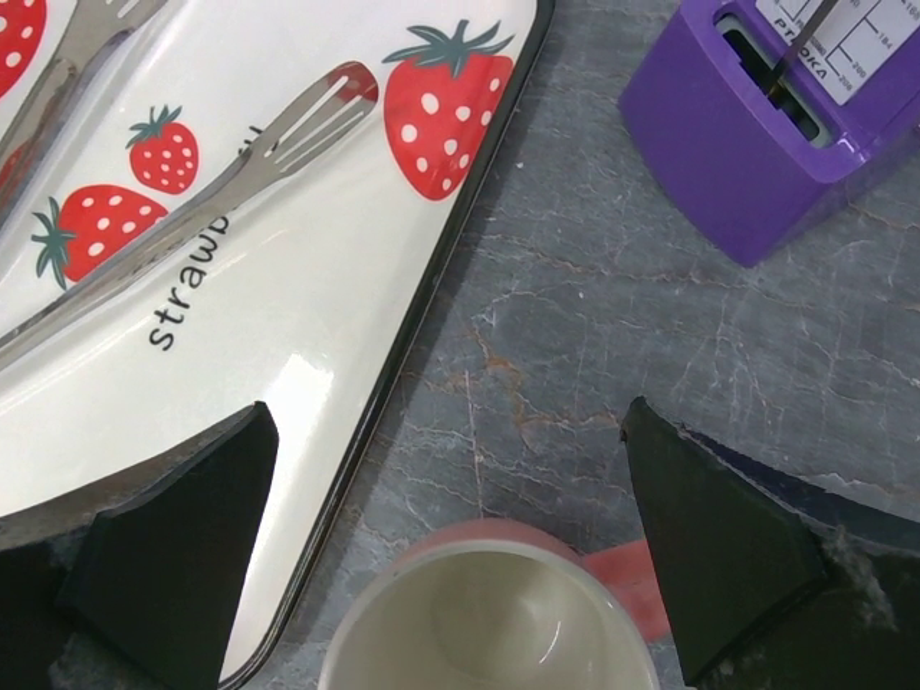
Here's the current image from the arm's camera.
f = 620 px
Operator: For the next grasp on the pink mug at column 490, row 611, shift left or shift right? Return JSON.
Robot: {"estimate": "right"}
